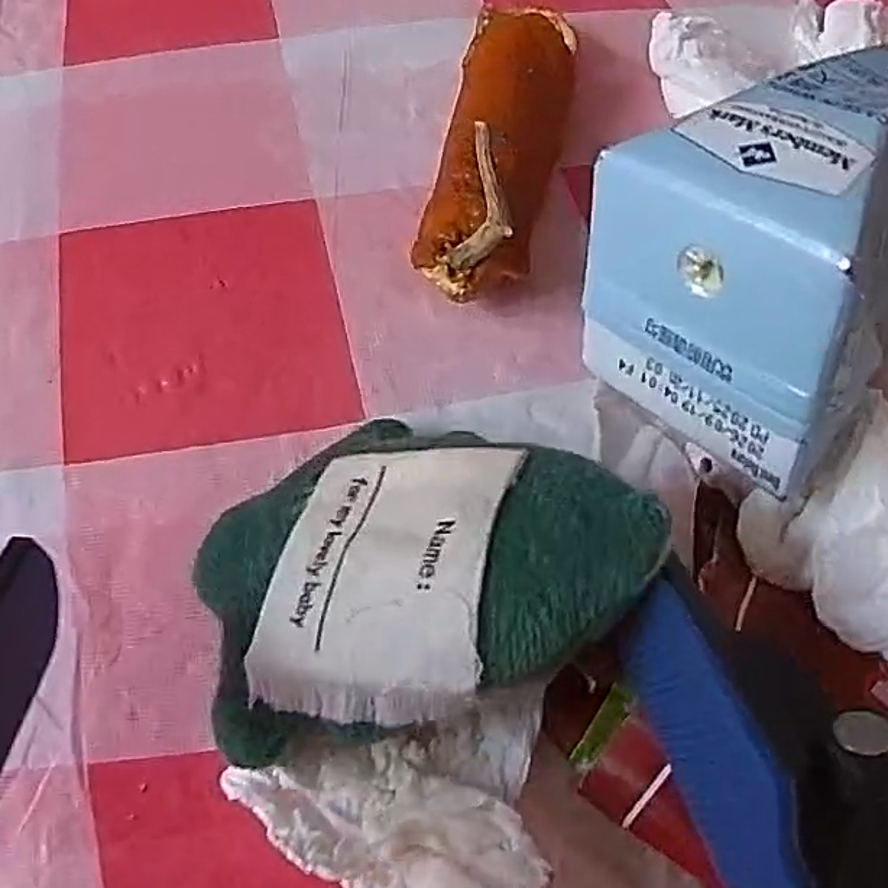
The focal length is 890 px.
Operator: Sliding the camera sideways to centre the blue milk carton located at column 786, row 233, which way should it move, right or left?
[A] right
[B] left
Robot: [A] right
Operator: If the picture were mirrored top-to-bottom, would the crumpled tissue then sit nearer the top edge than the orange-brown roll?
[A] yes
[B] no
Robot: [A] yes
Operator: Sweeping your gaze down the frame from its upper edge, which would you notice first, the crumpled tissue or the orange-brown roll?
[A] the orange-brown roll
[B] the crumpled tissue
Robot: [A] the orange-brown roll
